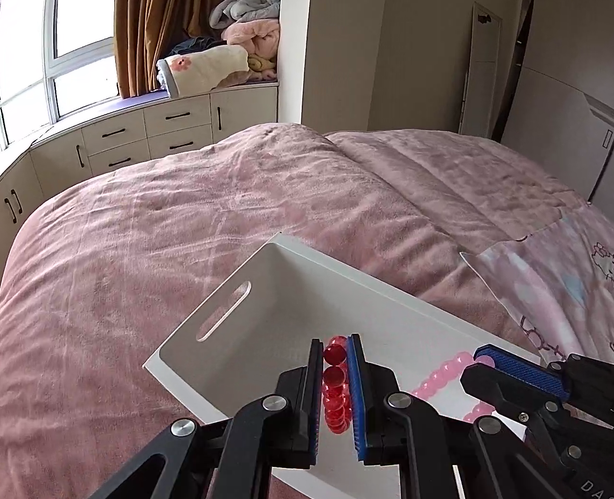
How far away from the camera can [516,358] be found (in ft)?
0.380

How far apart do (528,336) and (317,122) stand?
1296mm

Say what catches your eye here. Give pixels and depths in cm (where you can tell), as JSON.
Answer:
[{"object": "pink bedspread", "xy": [183, 229], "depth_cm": 45.3}, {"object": "red bead bracelet", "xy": [334, 392]}, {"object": "white box", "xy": [279, 296], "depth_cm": 33.8}, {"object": "pink bracelet", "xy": [441, 382]}]

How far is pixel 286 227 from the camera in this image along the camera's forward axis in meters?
0.447

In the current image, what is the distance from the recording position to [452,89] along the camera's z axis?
1.561 m

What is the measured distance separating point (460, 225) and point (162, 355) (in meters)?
0.496

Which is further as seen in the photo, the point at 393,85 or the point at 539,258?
the point at 393,85

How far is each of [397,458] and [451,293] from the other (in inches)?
12.01

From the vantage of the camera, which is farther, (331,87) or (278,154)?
(331,87)

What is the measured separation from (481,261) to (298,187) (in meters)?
0.325

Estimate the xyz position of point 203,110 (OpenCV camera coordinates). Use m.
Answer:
(-0.546, -0.728, 1.345)

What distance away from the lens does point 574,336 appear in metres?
0.273

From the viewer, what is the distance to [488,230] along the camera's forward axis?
1.570ft

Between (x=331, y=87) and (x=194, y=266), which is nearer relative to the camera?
(x=194, y=266)

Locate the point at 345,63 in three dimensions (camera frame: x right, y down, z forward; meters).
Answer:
(0.161, -0.872, 1.169)

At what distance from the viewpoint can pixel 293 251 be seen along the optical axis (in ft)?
0.934

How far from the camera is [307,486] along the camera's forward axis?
138mm

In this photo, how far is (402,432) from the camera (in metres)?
0.066
